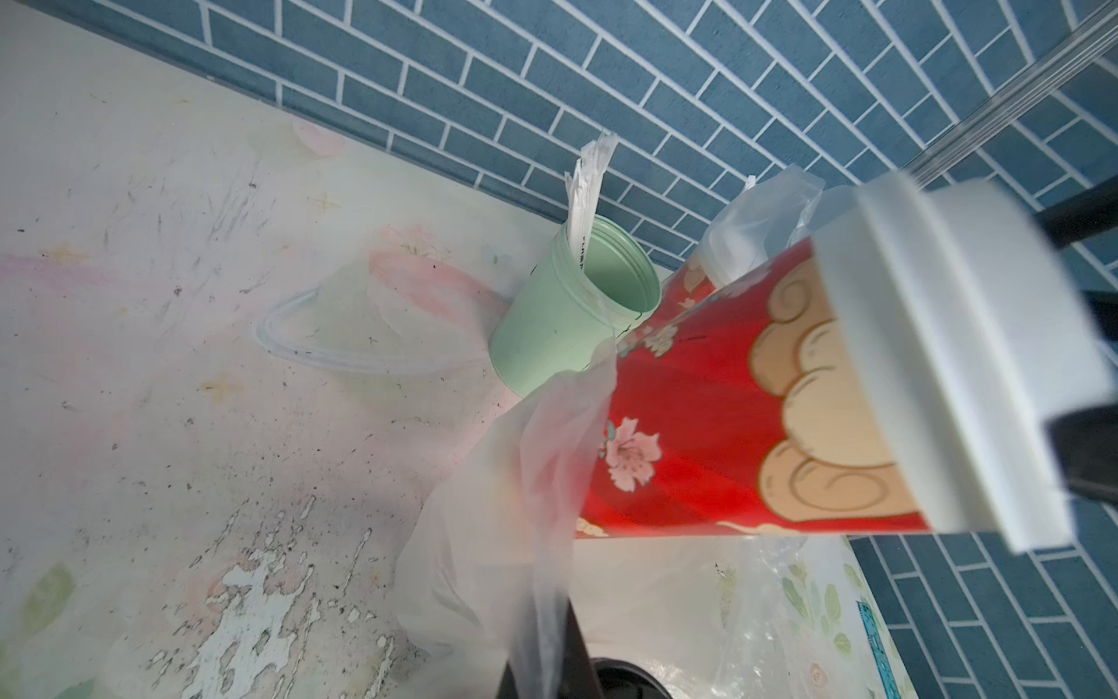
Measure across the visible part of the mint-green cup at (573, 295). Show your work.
Real span ≈ 18.2 cm
Edges: (492, 361), (638, 244)
Apparent span = √((638 - 492)² + (361 - 244)²) = 187 px
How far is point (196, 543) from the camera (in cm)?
24.4
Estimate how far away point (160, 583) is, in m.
0.229
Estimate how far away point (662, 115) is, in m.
0.529
